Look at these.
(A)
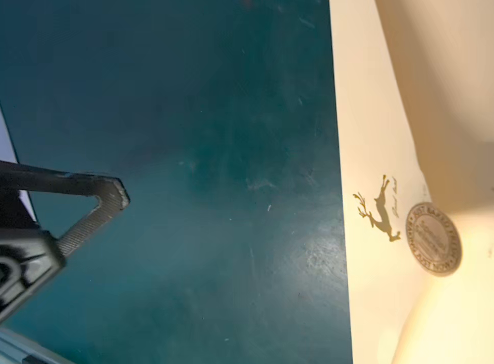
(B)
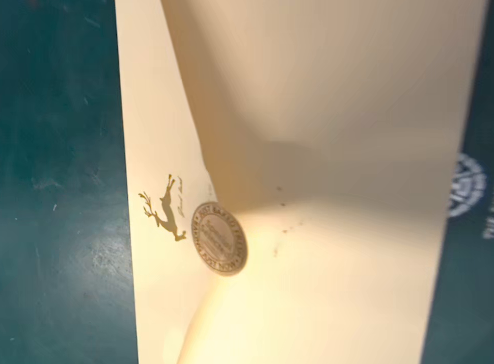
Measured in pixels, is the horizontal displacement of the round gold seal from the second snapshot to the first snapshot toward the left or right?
Right.
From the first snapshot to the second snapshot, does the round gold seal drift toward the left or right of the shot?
Left.
